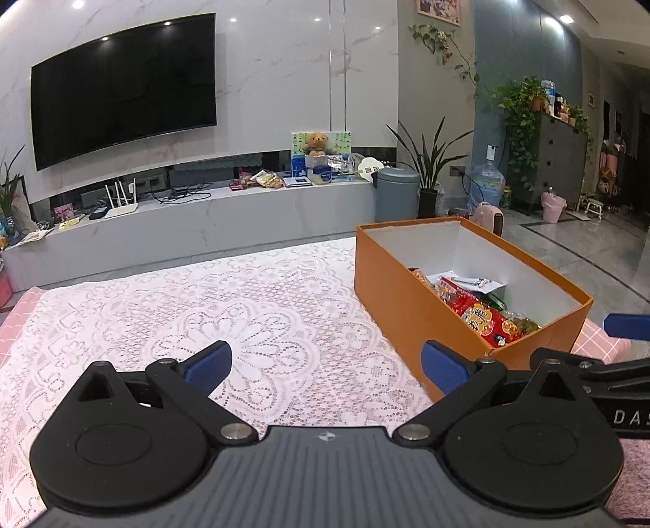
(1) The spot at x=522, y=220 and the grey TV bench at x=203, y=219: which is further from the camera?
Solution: the spot at x=522, y=220
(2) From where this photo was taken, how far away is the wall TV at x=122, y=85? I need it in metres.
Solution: The wall TV at x=122, y=85 sits about 1.105 metres away.
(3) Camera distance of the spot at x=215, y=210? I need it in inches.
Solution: I'd say 58.5 inches.
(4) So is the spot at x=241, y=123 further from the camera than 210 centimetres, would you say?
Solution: No
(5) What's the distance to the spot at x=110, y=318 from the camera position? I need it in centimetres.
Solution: Its depth is about 42.4 centimetres.
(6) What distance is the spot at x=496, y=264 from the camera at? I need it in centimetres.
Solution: 43.3 centimetres, roughly.
